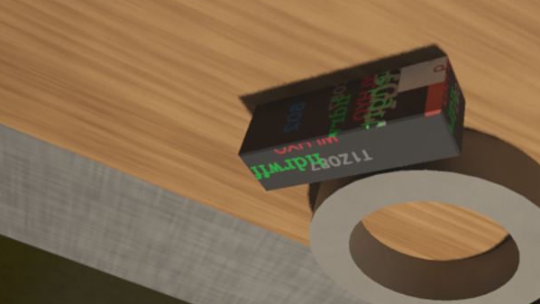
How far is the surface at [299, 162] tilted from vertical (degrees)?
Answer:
90 deg
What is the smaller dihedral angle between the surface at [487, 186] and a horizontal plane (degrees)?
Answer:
2 deg
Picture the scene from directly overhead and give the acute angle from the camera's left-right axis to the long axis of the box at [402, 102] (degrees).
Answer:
30 deg
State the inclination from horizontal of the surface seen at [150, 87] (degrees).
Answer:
0 deg
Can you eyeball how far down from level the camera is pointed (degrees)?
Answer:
41 deg
